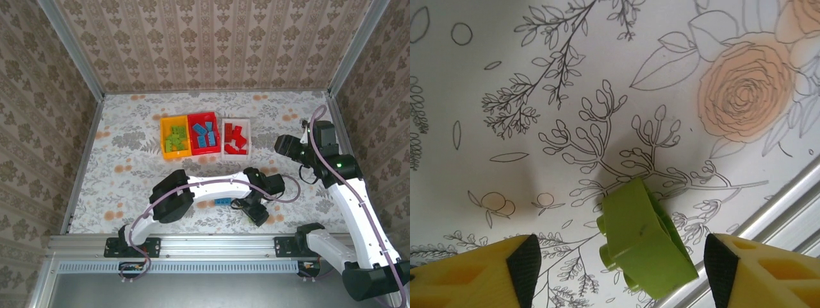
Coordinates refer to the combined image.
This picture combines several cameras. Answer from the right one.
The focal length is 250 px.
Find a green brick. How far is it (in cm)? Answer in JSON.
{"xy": [644, 247], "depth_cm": 7.9}
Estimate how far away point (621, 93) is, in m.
0.088
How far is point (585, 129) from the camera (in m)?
0.092
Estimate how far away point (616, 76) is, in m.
0.085
